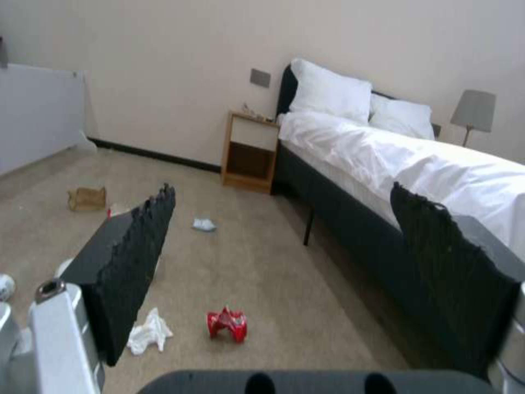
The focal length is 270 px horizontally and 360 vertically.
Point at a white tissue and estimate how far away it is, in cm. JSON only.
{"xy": [153, 331], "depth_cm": 74.7}
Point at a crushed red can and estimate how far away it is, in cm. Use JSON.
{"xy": [232, 320], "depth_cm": 80.3}
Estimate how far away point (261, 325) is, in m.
0.899
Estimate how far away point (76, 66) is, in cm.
201.1
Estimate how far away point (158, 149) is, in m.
2.256
